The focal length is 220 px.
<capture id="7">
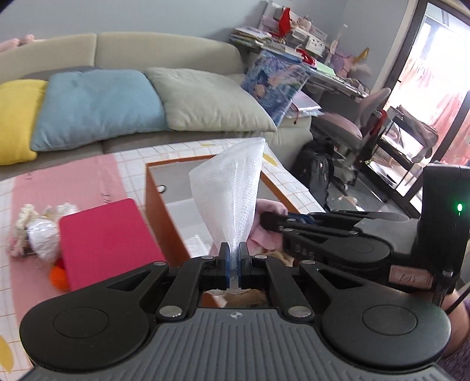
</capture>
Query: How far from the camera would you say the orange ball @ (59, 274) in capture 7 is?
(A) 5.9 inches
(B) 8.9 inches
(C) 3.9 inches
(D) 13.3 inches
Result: B
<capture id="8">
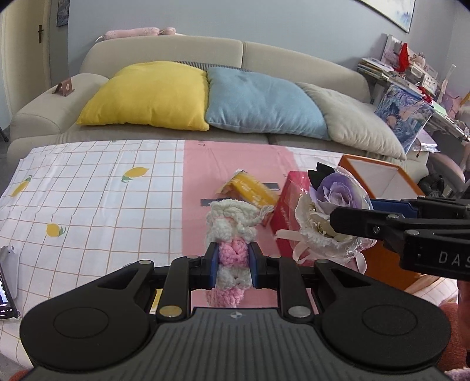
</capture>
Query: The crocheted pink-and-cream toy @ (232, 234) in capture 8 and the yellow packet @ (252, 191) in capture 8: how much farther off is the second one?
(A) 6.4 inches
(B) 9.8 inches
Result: B
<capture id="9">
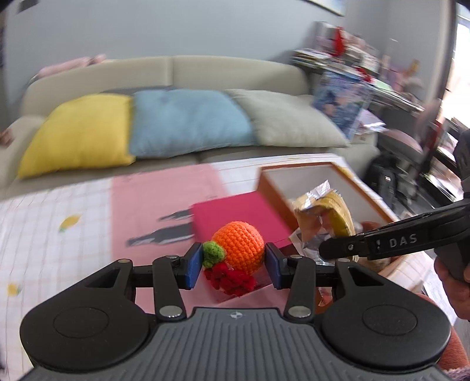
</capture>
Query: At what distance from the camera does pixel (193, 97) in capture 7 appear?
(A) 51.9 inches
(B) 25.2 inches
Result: B
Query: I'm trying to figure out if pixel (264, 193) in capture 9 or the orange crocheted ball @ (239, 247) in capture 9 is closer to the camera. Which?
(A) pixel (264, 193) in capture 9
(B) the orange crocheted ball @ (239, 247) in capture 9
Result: B
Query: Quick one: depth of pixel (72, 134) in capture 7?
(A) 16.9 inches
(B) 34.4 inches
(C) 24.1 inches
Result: A
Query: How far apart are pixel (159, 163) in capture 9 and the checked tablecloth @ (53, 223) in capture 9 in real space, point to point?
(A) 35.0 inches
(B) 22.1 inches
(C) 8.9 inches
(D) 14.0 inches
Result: D
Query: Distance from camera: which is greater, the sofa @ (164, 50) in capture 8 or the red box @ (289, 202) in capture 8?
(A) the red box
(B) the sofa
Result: B
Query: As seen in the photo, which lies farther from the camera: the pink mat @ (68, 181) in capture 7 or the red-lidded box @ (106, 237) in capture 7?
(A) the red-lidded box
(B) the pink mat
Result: B
